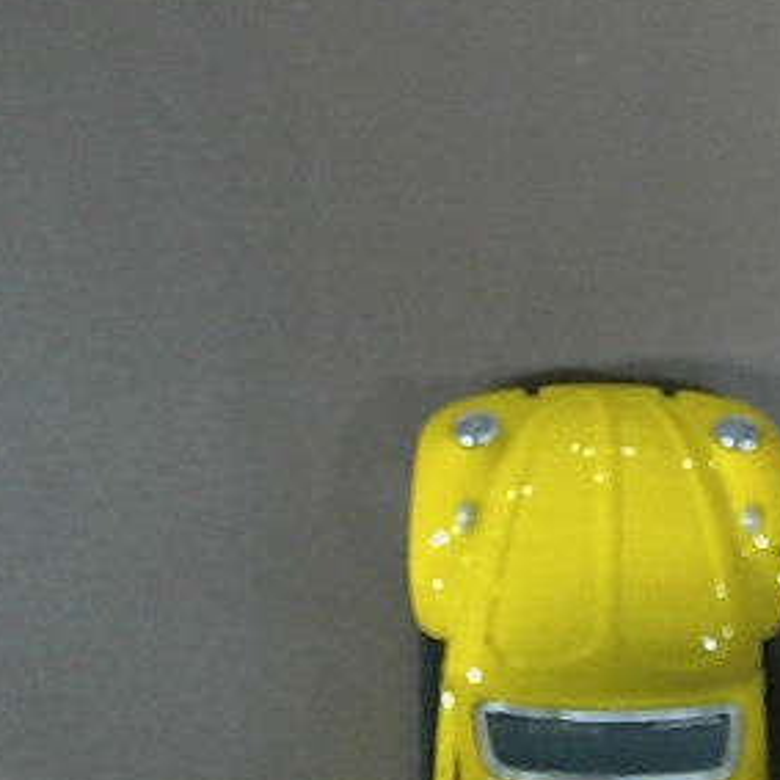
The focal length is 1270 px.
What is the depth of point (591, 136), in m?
0.17
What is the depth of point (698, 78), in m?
0.17
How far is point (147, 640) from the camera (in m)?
0.18
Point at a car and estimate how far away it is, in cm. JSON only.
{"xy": [604, 541], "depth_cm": 14.7}
